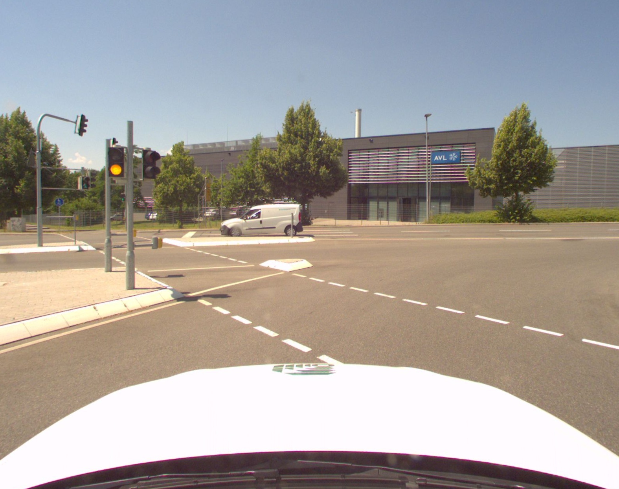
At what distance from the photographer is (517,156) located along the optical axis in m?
26.7

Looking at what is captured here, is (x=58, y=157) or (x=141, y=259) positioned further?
(x=58, y=157)

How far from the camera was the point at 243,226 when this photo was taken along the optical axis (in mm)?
21059

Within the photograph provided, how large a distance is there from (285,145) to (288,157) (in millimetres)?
1571

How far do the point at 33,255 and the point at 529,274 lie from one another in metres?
16.7

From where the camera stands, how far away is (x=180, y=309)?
6441 mm

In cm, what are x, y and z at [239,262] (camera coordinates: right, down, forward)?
(-226, 55, 1221)

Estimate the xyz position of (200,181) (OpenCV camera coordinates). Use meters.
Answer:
(-9.75, -5.62, 33.45)

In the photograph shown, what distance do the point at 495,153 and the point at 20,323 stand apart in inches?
1126

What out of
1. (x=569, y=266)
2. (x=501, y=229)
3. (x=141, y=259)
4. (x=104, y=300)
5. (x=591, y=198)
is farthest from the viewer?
(x=591, y=198)

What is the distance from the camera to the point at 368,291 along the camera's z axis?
8108mm

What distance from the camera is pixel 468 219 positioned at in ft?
108

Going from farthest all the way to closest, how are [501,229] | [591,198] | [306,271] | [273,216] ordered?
[591,198]
[501,229]
[273,216]
[306,271]

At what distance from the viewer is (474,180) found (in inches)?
1123

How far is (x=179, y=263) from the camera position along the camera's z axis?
39.1 feet

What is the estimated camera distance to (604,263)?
489 inches

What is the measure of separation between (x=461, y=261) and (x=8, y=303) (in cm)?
1185

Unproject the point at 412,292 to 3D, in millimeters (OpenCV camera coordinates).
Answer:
(2125, 957, 8042)

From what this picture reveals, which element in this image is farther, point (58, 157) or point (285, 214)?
point (58, 157)

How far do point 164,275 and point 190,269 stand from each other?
3.33ft

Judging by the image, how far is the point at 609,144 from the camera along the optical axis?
41626 millimetres

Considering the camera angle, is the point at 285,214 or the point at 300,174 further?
the point at 300,174

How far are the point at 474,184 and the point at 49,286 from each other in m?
28.1
